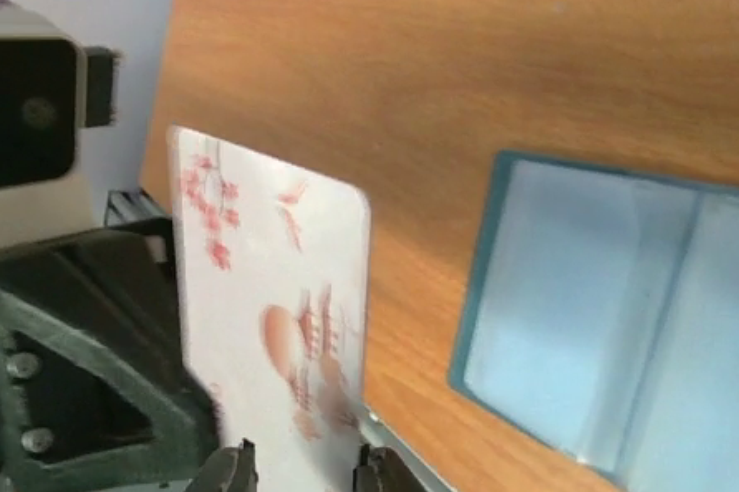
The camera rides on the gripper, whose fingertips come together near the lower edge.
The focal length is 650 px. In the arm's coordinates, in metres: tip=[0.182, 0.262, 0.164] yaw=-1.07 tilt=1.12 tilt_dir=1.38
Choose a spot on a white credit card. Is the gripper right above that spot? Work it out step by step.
White credit card: pixel (274, 236)
Where the gripper would land: (344, 474)
Gap right in the picture ≈ -0.003 m
Gap up in the picture ≈ 0.037 m
Picture right, in the arm's axes = (cos(yaw), sin(yaw)) = (cos(-1.07), sin(-1.07)) = (0.480, -0.877)
Picture up, in the arm's axes = (-sin(yaw), cos(yaw)) = (0.877, 0.480)
Move = gap right × picture right + gap up × picture up = -0.003 × (0.480, -0.877) + 0.037 × (0.877, 0.480) = (0.031, 0.020) m
New position = tip + move = (0.182, 0.262) + (0.031, 0.020) = (0.213, 0.282) m
Length of the move = √(0.031² + 0.020²) = 0.037 m
Lined up (within 0.02 m)? 0.037 ≥ 0.02, so no
